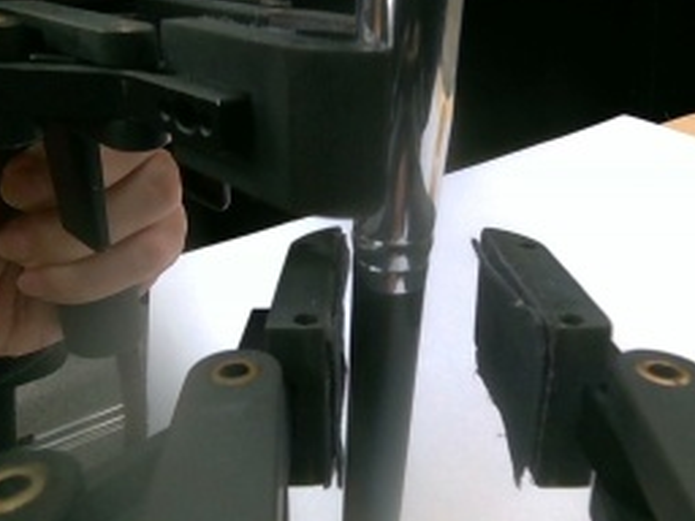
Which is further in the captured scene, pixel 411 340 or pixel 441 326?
pixel 441 326

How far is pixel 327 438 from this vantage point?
0.251ft

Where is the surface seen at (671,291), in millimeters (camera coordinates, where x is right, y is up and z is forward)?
(200, -19, 358)

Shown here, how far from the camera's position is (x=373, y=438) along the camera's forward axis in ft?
0.312

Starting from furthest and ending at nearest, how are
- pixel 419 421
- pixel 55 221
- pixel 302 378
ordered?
1. pixel 419 421
2. pixel 55 221
3. pixel 302 378

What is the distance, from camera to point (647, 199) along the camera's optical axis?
45.1cm

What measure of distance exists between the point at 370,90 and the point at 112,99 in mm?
44

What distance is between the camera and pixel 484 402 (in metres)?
0.318

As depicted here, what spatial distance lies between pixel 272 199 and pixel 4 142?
52 mm

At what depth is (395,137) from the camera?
0.083m

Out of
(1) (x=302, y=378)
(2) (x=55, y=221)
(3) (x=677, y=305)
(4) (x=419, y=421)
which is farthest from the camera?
(3) (x=677, y=305)

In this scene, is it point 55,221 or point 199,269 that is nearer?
point 55,221

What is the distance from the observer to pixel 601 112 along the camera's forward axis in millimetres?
1352

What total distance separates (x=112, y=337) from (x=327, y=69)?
0.135 m

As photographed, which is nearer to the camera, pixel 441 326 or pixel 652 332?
pixel 652 332

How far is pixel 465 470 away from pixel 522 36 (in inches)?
43.37

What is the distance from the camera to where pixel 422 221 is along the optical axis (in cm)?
8.9

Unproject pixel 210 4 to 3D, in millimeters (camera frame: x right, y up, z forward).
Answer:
(-31, 58, 132)

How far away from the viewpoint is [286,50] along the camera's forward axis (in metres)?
0.076

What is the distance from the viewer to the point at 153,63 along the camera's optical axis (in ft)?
0.309

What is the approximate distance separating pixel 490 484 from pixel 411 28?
0.254 meters

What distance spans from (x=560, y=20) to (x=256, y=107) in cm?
129.8

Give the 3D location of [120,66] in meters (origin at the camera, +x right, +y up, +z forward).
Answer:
(-0.036, 0.031, 0.092)
